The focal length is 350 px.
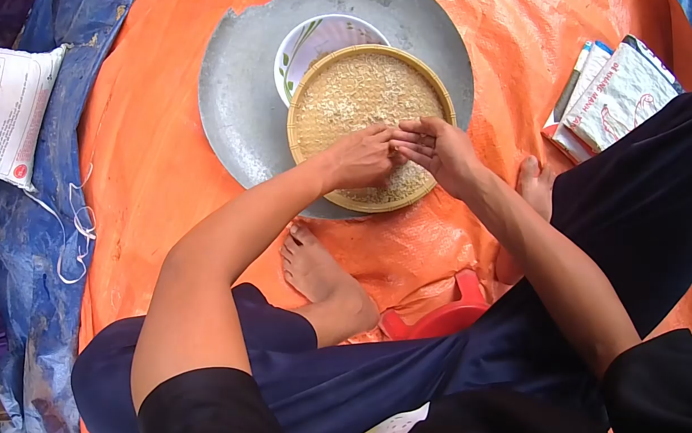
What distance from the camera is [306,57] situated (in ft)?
1.893

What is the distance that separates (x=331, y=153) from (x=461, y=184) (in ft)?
0.613

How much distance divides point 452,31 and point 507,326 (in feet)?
1.590

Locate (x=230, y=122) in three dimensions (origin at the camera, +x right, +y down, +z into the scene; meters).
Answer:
(-0.214, -0.181, 0.612)

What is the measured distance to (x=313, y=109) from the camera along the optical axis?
538 millimetres

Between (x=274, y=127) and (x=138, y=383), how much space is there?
1.737 ft

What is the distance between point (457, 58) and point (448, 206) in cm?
27.2

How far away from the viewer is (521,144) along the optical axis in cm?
59.1

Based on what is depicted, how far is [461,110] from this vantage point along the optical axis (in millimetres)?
569

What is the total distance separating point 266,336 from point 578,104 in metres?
0.632

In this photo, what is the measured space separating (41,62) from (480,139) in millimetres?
1090

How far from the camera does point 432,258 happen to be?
0.612 metres

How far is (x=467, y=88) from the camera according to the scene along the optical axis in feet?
1.826

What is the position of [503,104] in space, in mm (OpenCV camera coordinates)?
(301, -214, 584)

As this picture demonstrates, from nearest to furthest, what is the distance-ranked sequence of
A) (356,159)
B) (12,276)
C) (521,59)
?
(356,159) → (521,59) → (12,276)

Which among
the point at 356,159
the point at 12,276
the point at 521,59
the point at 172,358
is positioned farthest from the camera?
the point at 12,276

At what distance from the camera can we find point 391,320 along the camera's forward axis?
604 millimetres

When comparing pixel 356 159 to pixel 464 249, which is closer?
pixel 356 159

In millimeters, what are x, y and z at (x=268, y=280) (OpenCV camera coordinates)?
(-146, 121, 637)

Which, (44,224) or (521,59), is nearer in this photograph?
(521,59)

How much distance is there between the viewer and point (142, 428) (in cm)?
15.5

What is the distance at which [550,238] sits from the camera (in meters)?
0.319
